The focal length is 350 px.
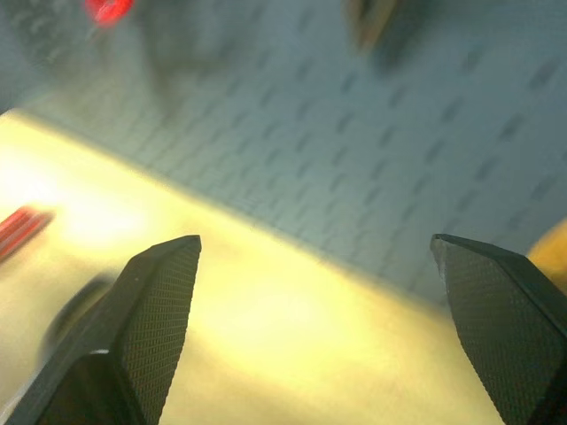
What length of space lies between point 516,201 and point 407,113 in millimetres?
69

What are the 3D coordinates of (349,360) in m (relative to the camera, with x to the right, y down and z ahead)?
(0.053, 0.111, 0.260)

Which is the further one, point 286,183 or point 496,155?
point 286,183

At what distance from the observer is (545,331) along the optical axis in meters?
0.06

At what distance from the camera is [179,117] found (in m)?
0.26

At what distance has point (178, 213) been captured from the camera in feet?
1.11

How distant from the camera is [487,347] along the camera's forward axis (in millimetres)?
78

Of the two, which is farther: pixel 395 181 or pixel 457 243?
pixel 395 181

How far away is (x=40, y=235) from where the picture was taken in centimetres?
33.6

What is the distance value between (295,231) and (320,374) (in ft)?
0.36

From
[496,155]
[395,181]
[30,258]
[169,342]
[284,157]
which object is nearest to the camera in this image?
[169,342]

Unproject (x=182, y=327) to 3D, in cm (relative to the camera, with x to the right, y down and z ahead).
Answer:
(-2.4, 2.9, 8.8)

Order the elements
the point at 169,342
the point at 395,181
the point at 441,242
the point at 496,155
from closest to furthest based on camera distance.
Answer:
the point at 169,342 → the point at 441,242 → the point at 496,155 → the point at 395,181

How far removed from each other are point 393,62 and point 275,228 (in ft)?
0.59

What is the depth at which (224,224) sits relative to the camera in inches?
12.91

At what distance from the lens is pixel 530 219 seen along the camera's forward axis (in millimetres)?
171

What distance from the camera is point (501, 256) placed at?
0.252ft

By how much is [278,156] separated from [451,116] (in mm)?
107

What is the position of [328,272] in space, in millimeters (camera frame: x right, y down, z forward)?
(42, 51, 298)

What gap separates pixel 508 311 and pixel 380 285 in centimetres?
22.0

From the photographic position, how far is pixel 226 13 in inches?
6.58

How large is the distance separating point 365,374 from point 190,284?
0.679ft
